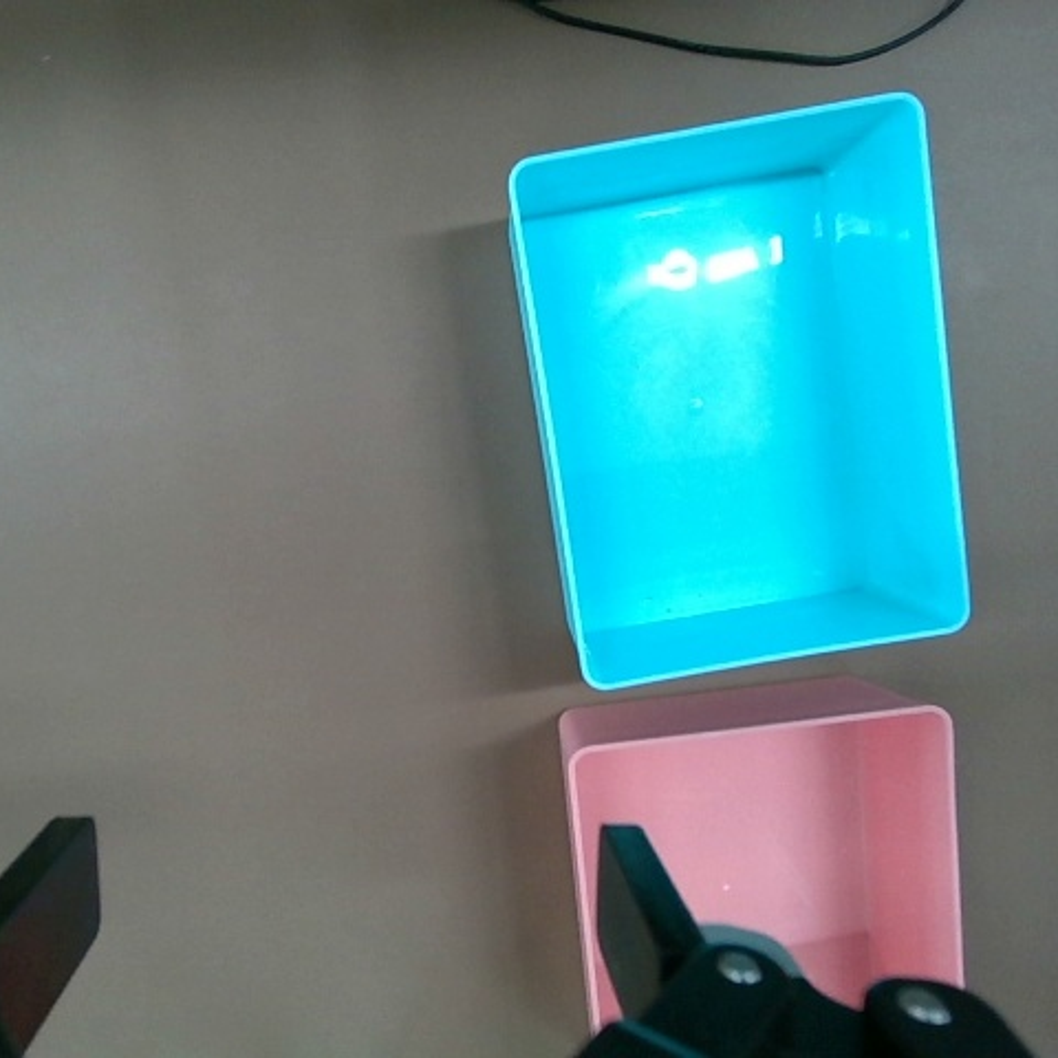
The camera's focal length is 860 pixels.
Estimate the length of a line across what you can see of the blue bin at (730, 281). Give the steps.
Physical span ~ 31.8 cm
Opposite edges: (709, 127), (790, 656)
Span in pixels = sqrt((790 - 709)**2 + (656 - 127)**2) = 535 px
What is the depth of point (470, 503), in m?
0.607
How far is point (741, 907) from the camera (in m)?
0.641
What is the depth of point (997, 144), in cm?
57.3
